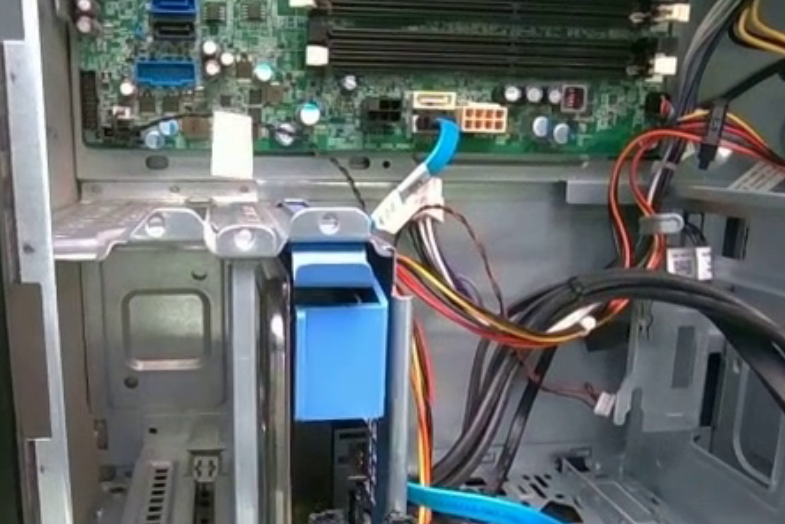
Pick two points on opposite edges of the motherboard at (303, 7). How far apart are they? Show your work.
Actual span: about 24.5 cm
Endpoints: (71, 7), (686, 7)
Span in pixels = 686 - 71 = 615 px
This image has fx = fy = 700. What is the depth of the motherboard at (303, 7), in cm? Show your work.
Depth = focal length * actual span / span in pixels = 700 * 24.5 / 615 = 27.9 cm
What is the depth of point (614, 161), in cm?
31.9
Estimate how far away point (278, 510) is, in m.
0.172
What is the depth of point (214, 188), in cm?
29.8
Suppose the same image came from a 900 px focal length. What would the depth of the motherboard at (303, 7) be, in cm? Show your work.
Depth = focal length * actual span / span in pixels = 900 * 24.5 / 615 = 35.9 cm
